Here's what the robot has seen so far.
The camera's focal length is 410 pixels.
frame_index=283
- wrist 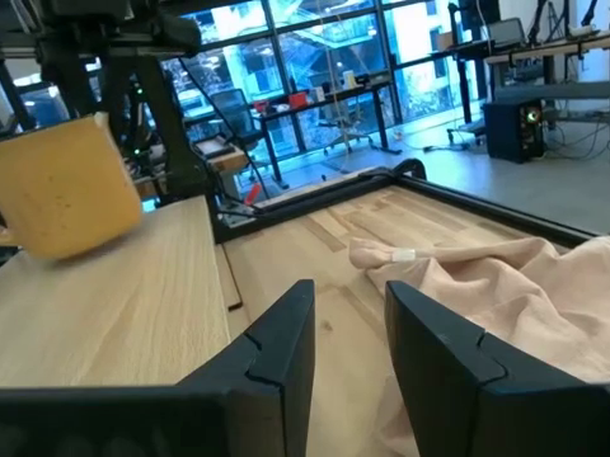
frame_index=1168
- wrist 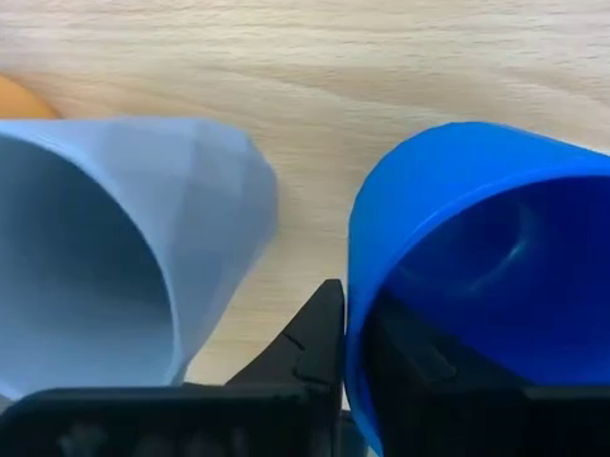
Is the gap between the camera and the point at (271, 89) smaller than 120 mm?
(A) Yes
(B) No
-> B
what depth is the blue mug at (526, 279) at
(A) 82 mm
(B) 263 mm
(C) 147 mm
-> C
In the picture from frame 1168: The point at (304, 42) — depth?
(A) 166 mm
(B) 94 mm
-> A
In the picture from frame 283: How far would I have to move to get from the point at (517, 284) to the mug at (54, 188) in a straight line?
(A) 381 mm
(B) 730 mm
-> A
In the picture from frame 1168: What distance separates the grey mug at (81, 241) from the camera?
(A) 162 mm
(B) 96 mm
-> A
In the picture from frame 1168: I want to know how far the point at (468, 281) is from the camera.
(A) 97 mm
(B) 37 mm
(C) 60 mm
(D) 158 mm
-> D
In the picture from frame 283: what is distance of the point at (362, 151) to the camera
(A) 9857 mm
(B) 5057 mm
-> B
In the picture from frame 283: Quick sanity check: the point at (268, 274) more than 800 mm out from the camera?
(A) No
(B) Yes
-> A
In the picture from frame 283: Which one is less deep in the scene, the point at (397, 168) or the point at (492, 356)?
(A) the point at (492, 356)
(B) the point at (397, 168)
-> A
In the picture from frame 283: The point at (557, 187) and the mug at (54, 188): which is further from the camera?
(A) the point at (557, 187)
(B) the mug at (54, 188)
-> A
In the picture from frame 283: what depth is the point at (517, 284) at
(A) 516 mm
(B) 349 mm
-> B
